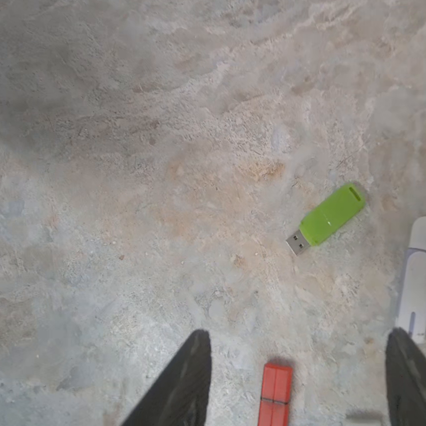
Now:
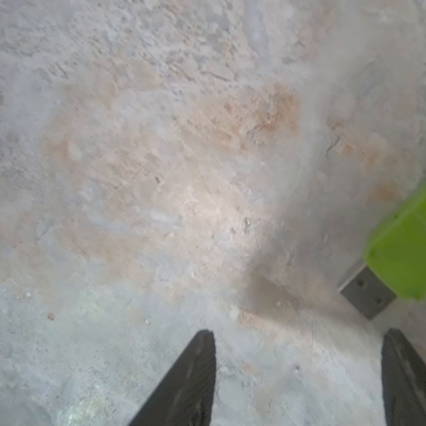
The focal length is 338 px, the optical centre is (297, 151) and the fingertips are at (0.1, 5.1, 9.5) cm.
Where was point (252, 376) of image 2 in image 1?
[231, 297]
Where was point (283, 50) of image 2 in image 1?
[283, 148]
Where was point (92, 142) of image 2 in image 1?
[191, 168]
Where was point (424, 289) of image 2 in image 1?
[319, 241]
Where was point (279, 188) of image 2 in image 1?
[269, 199]
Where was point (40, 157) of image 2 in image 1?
[161, 170]
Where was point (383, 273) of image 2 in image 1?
[304, 232]
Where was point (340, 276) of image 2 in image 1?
[287, 237]
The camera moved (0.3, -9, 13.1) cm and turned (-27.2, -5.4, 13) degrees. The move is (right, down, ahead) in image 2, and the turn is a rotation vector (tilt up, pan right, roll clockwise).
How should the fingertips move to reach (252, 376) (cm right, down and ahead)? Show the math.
Match in image 1: (231, 297)
Lens distortion: small
With the camera's turn undone = (231, 297) rotated by (27.2, 5.4, -13) degrees = (282, 135)
Parallax in y = 135 - 376 = -241 px
Pixels from centre = 135 - 151 = -16 px
Depth = (focal length * move down - pixels from centre * move ahead) / parallax = (338 * (-9) - (-16) * 13.1) / (-241) = (-3042 - (-209.6)) / (-241) = -2832.4 / (-241) = 11.8 cm
Right of the camera ≈ -1.6 cm
Down from the camera ≈ 7.4 cm
Offset = (right, down, depth) - fingertips = (-1.6, 7.4, 11.8) - (0.1, 5.1, 9.5) = (-1.7, 2.3, 2.3) cm
Would the fingertips close on that exact spot? no
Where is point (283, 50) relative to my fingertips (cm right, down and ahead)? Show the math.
Match in image 1: (283, 148)
Lens distortion: small, but non-square pixels can throw off triangulation
Estimated depth ≈ 8.9 cm
Right of the camera ≈ -0.4 cm
Down from the camera ≈ -2.5 cm
Offset = (right, down, depth) - fingertips = (-0.4, -2.5, 8.9) - (0.1, 5.1, 9.5) = (-0.5, -7.6, -0.6) cm
Would the fingertips close on that exact spot? no
